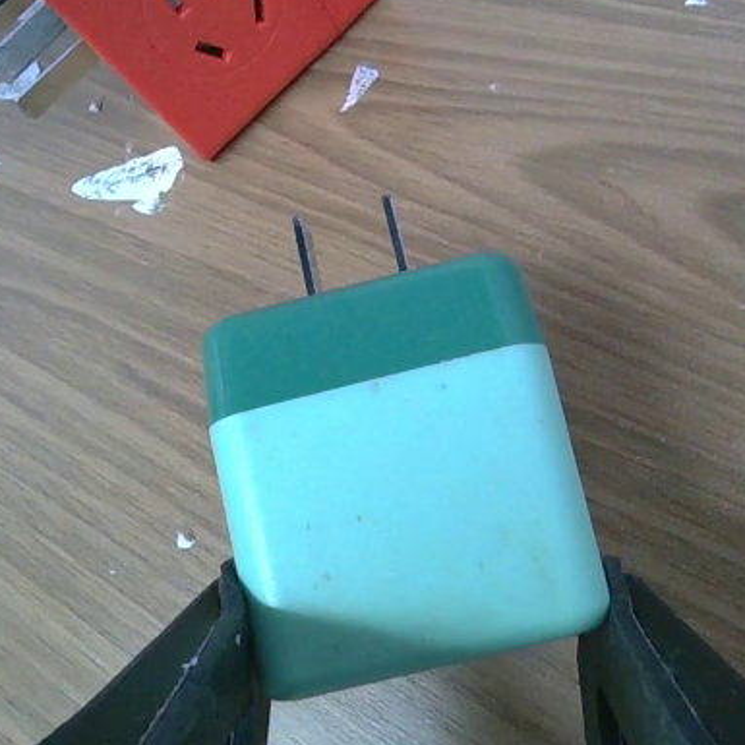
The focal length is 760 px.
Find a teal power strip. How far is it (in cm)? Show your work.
Pixel: (409, 521)
Edges: (354, 287), (441, 664)
Apparent size = √((441 - 354)² + (664 - 287)²) = 387 px
True size ≈ 4.2 cm
Depth = focal length × true size / apparent size = 760 × 4.2 / 387 = 8.2 cm
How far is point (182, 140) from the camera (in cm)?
18.3
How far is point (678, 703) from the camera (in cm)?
6.5
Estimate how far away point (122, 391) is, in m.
0.16
